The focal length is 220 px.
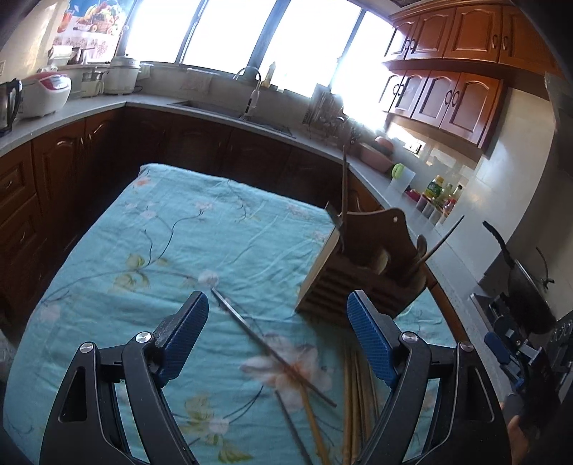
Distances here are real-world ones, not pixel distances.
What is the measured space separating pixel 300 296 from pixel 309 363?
10.4 cm

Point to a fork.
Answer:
[335,216]

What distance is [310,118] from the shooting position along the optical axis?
139.2cm

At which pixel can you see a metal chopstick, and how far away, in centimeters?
(264, 344), 24.9 centimeters

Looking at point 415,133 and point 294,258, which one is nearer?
point 294,258

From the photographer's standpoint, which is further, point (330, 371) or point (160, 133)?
point (160, 133)

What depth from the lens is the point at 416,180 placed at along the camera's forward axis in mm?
1297

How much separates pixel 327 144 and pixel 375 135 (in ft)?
1.503

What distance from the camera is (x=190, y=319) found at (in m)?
0.089

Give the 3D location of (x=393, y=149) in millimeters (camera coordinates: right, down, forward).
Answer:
(1018, -741, 1618)

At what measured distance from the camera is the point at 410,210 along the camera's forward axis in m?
0.908

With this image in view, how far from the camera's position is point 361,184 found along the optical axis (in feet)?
3.471

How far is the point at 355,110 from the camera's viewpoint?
1655 millimetres

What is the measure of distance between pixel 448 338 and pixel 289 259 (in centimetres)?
43.0

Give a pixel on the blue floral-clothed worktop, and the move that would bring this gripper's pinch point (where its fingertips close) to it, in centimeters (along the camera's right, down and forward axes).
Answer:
[161,250], offset (-17.3, -1.0, 17.2)

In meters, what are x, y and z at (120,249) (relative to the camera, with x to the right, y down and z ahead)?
(-0.229, 0.022, 0.268)

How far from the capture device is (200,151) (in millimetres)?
1151

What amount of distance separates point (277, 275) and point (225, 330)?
0.135 m

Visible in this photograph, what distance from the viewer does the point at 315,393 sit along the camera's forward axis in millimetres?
211

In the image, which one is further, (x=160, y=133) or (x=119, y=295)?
(x=160, y=133)
